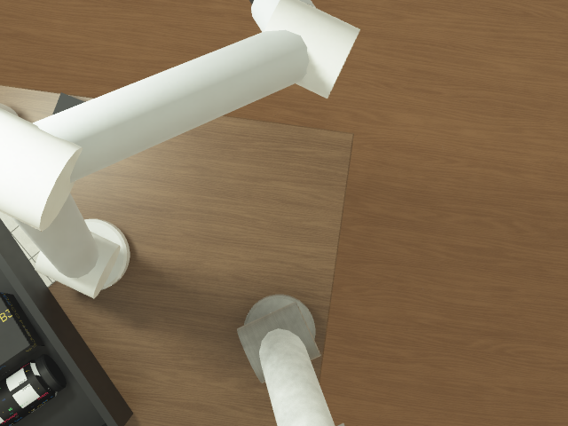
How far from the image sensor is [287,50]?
1.056 meters

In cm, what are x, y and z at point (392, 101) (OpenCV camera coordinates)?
(25.5, -26.1, 250.8)

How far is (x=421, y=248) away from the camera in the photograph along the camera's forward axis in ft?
8.231

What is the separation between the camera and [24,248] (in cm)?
155.9

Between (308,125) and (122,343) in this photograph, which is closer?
(122,343)

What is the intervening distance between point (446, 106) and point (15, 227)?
125.4cm

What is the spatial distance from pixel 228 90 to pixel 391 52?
1.549m

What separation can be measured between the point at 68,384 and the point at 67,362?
0.129 meters

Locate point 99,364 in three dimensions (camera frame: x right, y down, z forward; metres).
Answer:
(-0.268, 0.220, 1.558)

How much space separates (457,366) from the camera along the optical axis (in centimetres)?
250.9

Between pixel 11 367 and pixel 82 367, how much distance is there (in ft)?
0.466

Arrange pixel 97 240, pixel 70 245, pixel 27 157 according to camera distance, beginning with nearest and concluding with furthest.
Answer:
pixel 27 157
pixel 70 245
pixel 97 240

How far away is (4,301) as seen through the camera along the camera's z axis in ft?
4.906

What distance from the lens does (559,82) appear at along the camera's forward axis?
2508 mm

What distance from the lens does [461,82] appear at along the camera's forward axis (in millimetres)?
2508

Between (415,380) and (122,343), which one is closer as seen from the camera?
(122,343)

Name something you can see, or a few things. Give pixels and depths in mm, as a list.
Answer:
- jar (29, 389): 1494 mm

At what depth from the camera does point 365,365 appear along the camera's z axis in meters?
2.509
